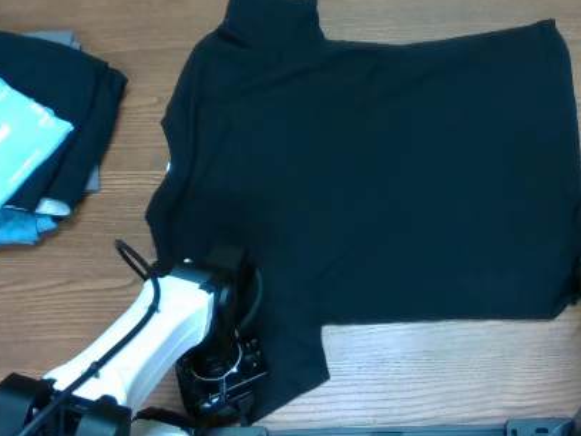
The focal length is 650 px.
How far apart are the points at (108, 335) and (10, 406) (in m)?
0.096
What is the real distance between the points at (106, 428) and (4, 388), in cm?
7.6
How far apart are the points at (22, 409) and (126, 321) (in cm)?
11.9
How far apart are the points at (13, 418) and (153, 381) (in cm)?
11.8
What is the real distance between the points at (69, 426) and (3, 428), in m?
0.044
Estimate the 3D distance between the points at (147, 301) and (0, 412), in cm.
15.9
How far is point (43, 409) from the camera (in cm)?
45.7
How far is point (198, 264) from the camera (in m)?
0.644
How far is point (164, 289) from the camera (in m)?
0.589
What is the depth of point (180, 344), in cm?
57.1
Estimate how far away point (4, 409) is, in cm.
42.8
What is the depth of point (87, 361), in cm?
48.0
